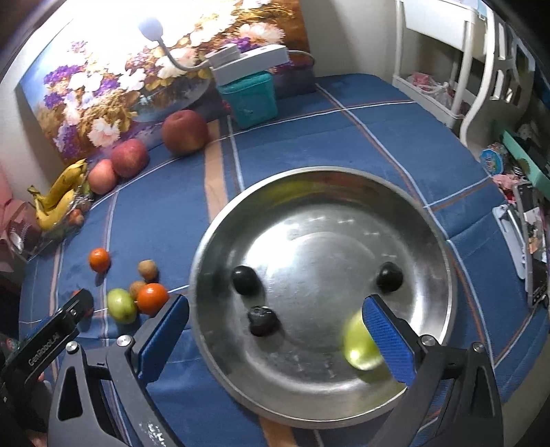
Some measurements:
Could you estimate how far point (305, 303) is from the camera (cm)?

18.3 cm

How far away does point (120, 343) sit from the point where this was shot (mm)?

61 mm

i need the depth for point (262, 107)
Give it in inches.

11.6 in

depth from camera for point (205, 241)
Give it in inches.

7.6 in

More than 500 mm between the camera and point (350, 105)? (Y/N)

N

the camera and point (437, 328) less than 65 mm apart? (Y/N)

N

